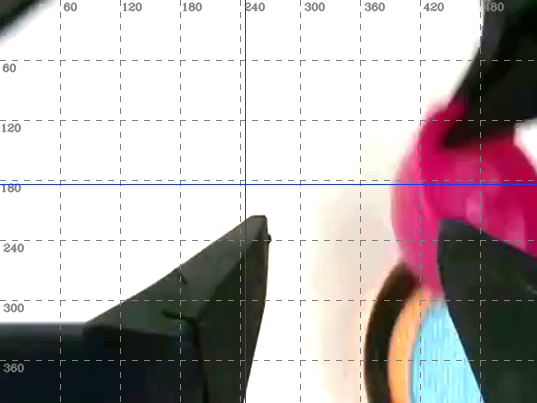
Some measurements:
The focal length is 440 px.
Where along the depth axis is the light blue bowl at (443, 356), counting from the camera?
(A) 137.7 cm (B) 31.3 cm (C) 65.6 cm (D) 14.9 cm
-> (B) 31.3 cm
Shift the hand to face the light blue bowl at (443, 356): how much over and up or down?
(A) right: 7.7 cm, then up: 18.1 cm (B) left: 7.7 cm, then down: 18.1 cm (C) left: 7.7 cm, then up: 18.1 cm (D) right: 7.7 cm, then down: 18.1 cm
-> (D) right: 7.7 cm, then down: 18.1 cm
